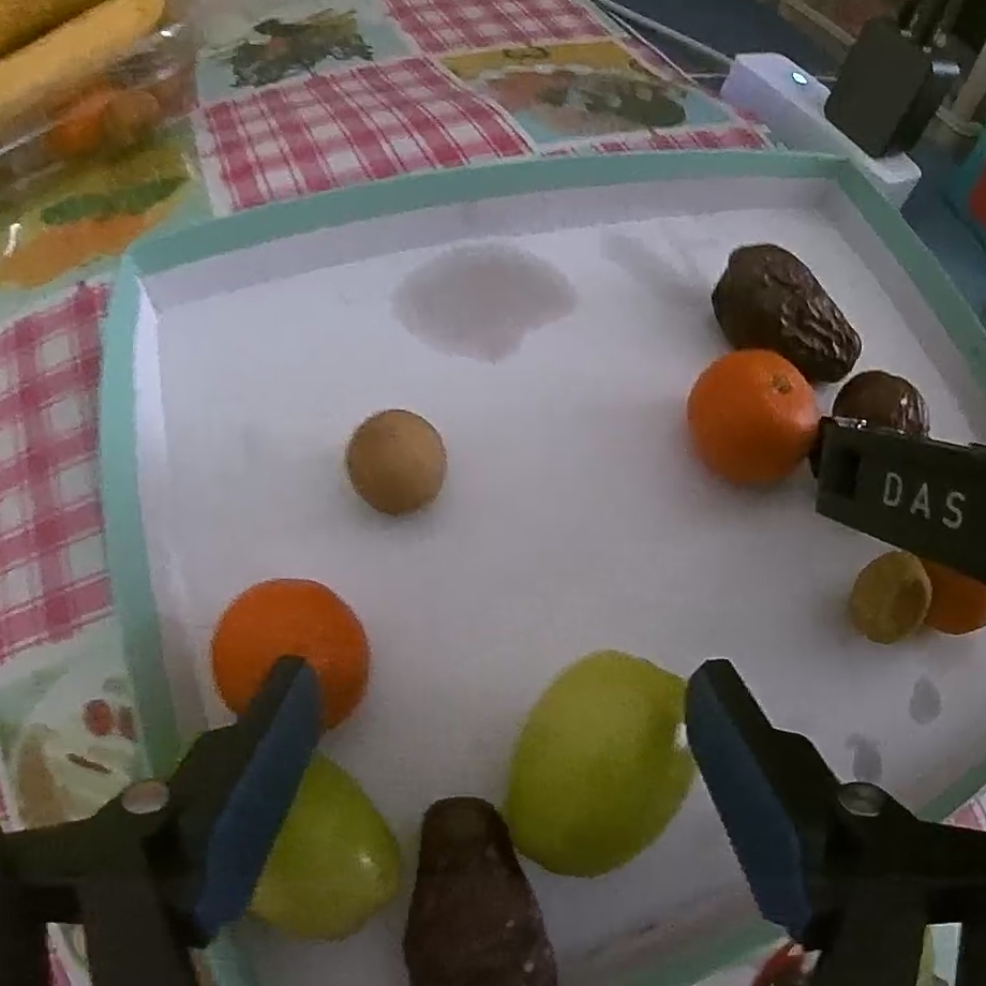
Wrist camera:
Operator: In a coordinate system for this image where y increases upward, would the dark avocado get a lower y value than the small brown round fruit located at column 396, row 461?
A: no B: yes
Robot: B: yes
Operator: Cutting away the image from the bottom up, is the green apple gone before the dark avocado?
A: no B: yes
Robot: A: no
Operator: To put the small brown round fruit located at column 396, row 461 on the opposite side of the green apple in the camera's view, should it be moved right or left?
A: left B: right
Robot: B: right
